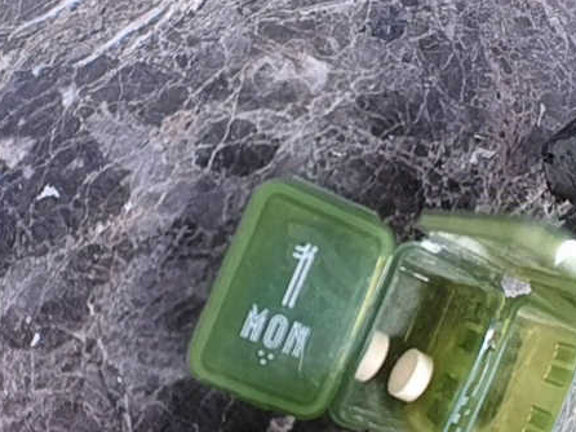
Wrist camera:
I want to know how far pixel (472, 155) is from the camera. (Unit: mm) Return JSON.

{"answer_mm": 115}

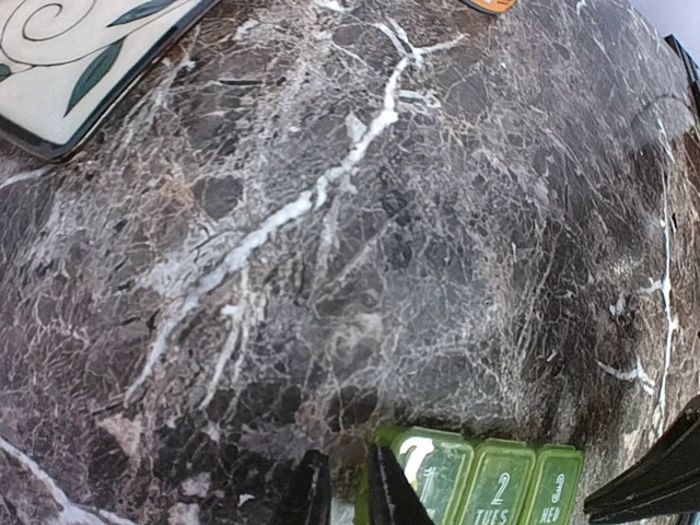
I want to know how far pixel (284, 60) is from the camera. (Unit: mm) Return JSON.

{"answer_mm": 140}

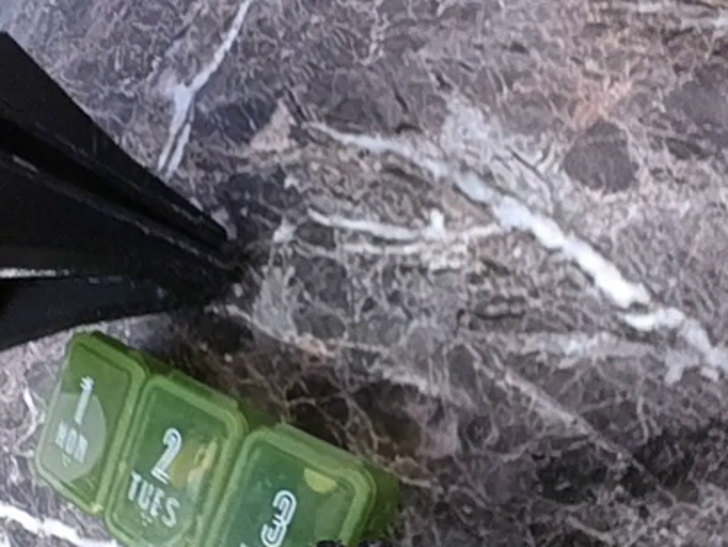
I want to know how far pixel (566, 449) is from the camera. (Unit: mm) Return JSON.

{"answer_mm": 113}

